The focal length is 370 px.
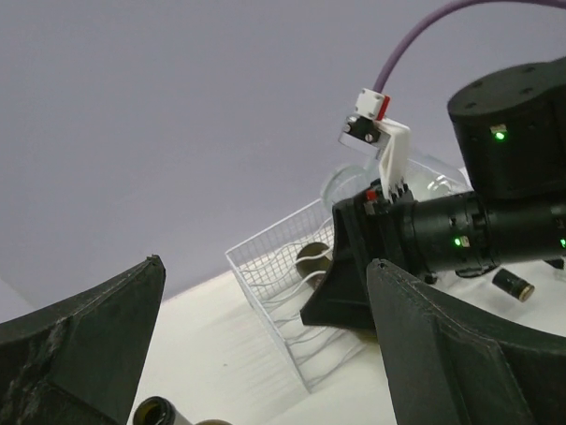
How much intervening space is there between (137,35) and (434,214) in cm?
46.5

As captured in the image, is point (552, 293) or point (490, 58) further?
point (490, 58)

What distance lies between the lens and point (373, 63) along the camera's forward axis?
64.3 centimetres

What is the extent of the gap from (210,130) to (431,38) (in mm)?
425

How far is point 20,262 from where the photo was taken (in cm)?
61.4

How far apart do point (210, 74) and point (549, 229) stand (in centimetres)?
49.1

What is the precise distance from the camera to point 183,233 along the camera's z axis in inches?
27.24

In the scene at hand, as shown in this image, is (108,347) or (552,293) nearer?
(108,347)

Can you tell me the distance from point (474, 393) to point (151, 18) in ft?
1.865

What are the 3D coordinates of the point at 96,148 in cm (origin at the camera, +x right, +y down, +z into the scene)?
(-28.7, -9.8, 56.2)

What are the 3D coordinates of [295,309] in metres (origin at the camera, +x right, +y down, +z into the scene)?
(0.022, 0.172, 0.648)

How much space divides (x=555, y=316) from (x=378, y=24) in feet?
1.724

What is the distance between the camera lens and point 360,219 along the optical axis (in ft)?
0.854

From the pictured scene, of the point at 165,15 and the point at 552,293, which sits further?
the point at 552,293

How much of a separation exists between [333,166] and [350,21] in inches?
10.06

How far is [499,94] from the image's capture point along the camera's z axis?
0.204 metres

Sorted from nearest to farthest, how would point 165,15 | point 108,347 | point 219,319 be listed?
1. point 108,347
2. point 165,15
3. point 219,319

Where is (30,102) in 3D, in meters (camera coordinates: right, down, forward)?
(-0.349, -0.152, 0.503)

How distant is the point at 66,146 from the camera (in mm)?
546

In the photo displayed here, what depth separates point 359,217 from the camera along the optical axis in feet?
0.856

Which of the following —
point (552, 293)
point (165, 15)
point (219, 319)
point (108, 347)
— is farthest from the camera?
point (219, 319)

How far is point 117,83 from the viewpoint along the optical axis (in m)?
0.527

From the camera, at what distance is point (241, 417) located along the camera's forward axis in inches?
20.72
